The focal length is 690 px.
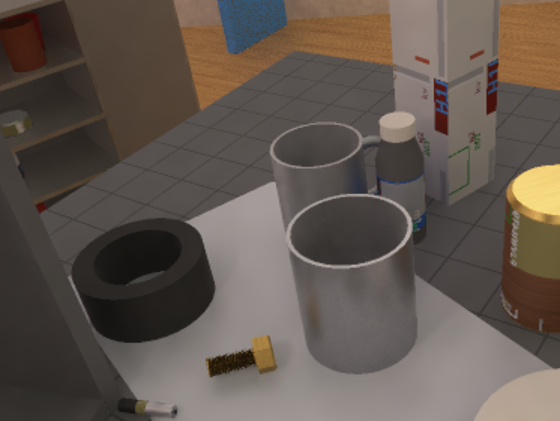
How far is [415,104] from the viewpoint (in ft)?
2.130

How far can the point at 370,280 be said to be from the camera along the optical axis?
459mm

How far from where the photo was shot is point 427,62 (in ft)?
2.007

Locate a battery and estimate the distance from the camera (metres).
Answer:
(147, 408), 0.503 metres

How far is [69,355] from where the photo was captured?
1.595 ft

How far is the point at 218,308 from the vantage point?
0.598m

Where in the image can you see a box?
[448, 71]

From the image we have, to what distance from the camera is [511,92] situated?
85.3 centimetres

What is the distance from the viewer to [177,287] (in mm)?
565
